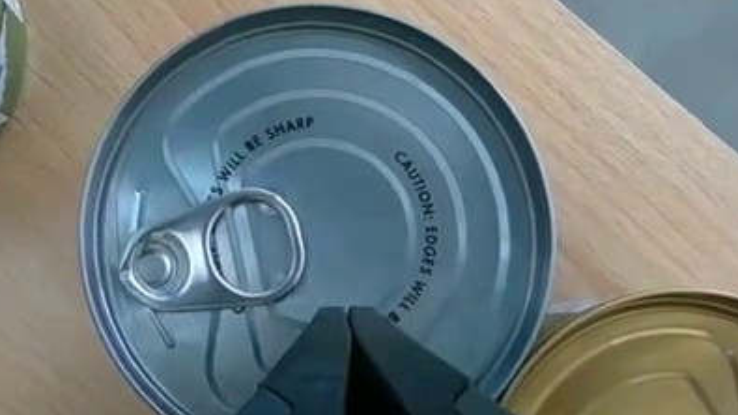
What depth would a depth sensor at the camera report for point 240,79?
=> 11 centimeters
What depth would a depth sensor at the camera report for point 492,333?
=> 11 centimeters
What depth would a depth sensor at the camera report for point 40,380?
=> 12 centimeters
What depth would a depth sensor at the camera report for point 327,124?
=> 11 centimeters
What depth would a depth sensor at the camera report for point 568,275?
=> 15 centimeters
